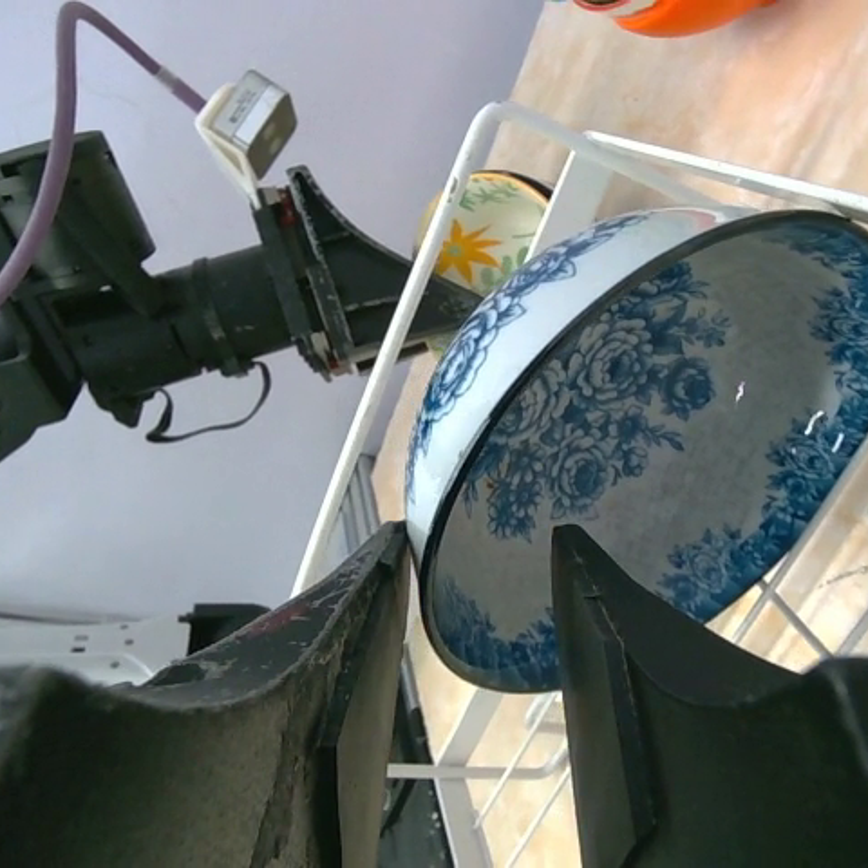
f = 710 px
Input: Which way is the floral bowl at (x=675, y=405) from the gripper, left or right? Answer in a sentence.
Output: To bring the tool in line with the floral bowl at (x=675, y=405), nudge it right.
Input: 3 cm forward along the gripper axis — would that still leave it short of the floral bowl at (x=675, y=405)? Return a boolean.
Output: True
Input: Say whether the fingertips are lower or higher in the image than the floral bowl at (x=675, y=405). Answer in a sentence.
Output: In the image, the fingertips appear lower than the floral bowl at (x=675, y=405).
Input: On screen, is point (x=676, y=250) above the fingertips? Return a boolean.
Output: True.
